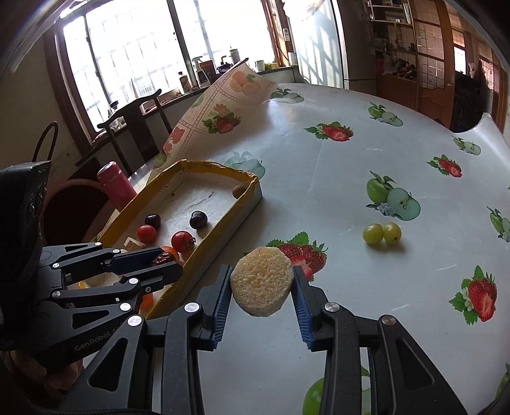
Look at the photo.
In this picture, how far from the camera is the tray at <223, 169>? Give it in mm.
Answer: 311 mm from the camera.
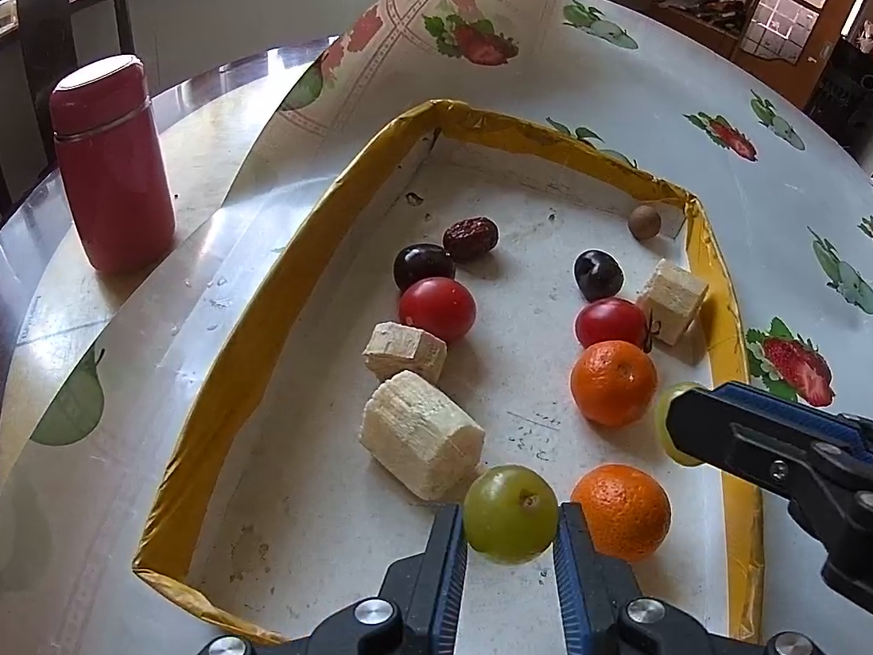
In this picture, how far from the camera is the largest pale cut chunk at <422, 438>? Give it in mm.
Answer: 152 mm from the camera.
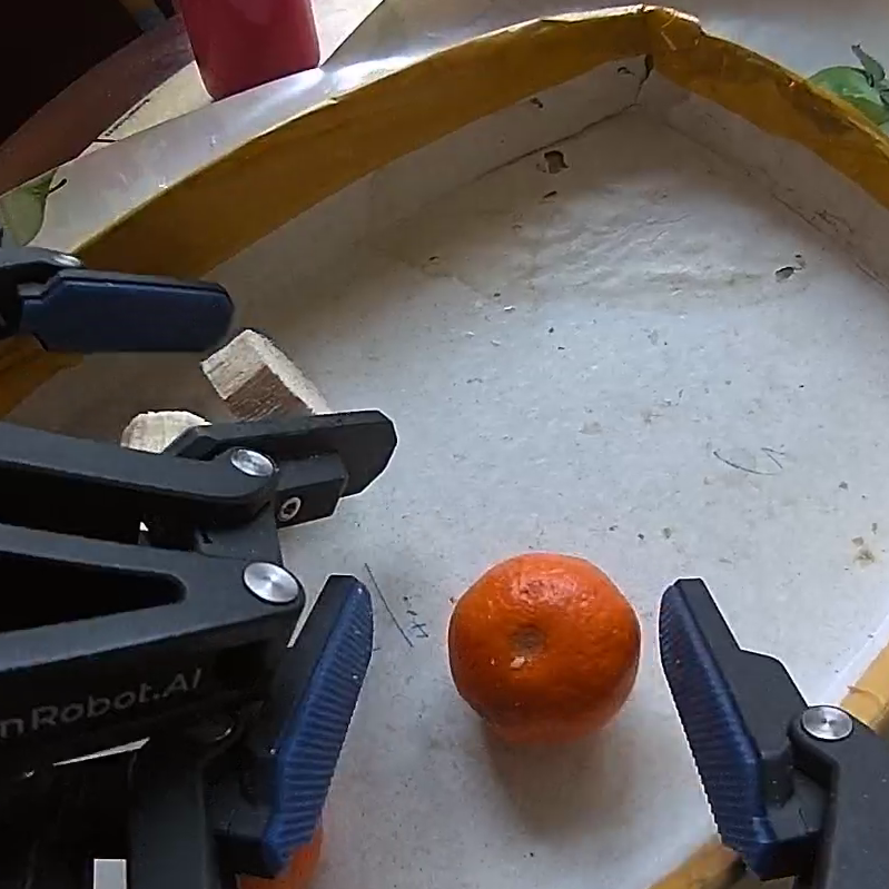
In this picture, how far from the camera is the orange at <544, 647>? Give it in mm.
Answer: 110 mm from the camera.
